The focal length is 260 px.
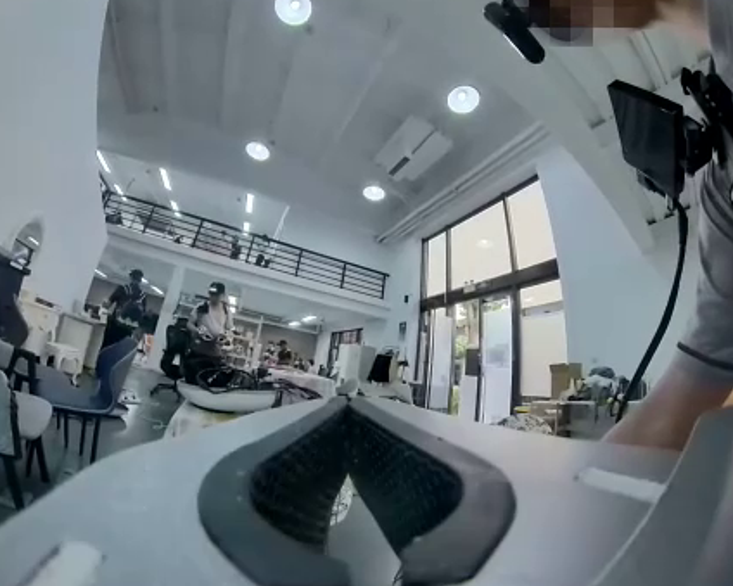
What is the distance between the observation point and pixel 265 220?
295.01 inches

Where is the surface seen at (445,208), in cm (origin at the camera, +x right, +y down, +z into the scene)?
(184.6, -193.9, 578.2)

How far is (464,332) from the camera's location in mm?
5158

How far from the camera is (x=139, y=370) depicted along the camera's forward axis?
408.4 cm

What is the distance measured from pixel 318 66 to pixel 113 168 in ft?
22.095

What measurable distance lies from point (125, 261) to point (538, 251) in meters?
8.653

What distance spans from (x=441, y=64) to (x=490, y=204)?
2927 millimetres

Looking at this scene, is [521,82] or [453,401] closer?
[521,82]

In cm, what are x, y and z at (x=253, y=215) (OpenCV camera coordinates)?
(-346.5, -238.1, 732.2)

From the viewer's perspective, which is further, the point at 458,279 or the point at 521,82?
the point at 458,279

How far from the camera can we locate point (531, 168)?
415.7 centimetres

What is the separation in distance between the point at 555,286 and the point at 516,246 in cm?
108.3

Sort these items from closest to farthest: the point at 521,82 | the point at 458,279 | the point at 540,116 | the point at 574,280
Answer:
the point at 521,82 → the point at 540,116 → the point at 574,280 → the point at 458,279

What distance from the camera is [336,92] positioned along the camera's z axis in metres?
4.336

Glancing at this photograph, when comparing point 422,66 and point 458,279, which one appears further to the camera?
point 458,279

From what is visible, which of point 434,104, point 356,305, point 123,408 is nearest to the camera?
point 123,408

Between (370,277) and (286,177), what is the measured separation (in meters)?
3.612

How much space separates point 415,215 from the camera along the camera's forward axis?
6.263 metres

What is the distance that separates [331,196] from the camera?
6868 mm

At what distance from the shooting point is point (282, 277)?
5885mm

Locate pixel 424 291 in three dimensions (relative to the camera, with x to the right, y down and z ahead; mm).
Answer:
(1443, -36, 6475)

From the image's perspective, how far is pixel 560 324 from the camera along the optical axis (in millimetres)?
3500

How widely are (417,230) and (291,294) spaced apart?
12.097 ft
